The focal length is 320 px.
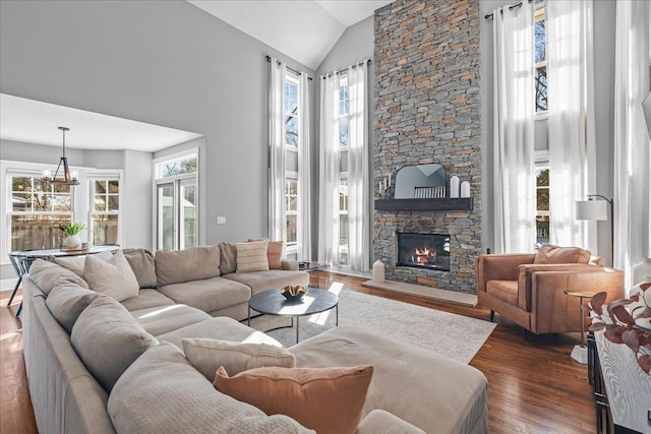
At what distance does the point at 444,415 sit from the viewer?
122cm

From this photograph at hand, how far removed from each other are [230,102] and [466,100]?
3737mm

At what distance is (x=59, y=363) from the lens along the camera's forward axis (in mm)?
1099

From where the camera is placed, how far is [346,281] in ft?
18.5

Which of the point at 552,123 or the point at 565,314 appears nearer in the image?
the point at 565,314

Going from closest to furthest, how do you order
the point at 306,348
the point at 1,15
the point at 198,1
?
the point at 306,348 → the point at 1,15 → the point at 198,1

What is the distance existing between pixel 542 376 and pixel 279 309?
207 centimetres

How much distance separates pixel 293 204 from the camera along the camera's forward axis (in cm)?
664

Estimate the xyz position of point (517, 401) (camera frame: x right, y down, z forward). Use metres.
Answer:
(1.25, 1.21, 2.05)

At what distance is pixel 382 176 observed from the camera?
556 cm

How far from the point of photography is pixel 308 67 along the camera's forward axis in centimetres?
667

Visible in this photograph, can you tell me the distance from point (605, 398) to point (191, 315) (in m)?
2.40

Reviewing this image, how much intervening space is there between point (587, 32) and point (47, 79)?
246 inches

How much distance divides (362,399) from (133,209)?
637 cm

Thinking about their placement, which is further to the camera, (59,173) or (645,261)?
(59,173)

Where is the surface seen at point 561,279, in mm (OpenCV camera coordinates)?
(2120, 556, 2826)

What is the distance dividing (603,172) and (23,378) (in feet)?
19.6

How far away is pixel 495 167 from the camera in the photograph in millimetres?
4426

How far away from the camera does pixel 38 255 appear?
348 centimetres

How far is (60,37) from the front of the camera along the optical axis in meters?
3.56

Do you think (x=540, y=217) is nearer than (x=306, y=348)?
No

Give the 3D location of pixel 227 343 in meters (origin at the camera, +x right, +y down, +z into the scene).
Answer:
(-0.33, 0.43, 1.07)

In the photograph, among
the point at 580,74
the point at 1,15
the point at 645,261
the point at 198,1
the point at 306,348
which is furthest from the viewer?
the point at 198,1
